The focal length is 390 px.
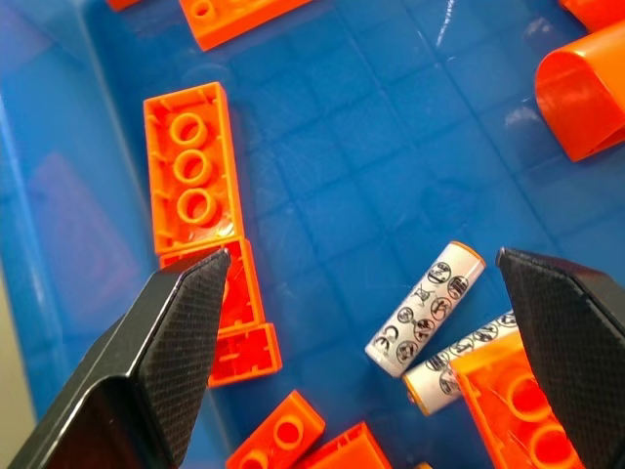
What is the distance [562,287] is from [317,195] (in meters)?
0.09

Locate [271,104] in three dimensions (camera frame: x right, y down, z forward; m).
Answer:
(-0.015, -0.052, 0.154)

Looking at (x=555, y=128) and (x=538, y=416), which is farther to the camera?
(x=555, y=128)

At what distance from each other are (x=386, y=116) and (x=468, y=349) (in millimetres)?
88

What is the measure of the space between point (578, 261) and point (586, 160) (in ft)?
0.12

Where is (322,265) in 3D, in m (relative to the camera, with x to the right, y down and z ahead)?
(0.005, 0.011, 0.139)

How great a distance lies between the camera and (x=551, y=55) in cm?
12.5

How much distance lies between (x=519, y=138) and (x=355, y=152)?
0.06 metres

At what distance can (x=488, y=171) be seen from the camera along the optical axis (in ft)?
0.46

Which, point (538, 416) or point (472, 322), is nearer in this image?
point (538, 416)

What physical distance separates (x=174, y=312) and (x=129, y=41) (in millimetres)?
147

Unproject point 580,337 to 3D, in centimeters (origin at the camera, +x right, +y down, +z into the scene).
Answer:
(5.0, 1.9, 7.0)

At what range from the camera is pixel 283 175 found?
0.15 m

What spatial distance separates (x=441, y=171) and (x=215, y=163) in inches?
3.28

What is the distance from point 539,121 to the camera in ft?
0.46

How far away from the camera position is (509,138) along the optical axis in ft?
0.46

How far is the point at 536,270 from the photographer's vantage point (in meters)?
0.08

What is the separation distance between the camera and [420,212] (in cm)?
13.9

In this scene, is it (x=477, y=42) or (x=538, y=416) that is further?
(x=477, y=42)

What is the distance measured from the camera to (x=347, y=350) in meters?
0.13

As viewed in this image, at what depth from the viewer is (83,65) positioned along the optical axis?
162 millimetres
